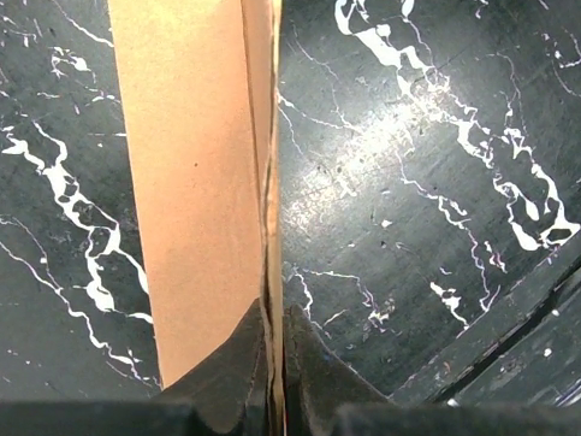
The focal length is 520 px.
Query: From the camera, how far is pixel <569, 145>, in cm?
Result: I'd say 33.6 cm.
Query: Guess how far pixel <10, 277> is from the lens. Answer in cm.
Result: About 29.6 cm.
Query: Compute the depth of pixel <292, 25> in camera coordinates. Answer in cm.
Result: Depth: 29.5 cm.
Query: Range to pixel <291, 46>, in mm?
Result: It's 297 mm away.
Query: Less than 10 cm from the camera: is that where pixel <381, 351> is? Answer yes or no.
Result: No.
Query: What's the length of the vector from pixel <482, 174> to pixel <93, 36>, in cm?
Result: 24.2 cm
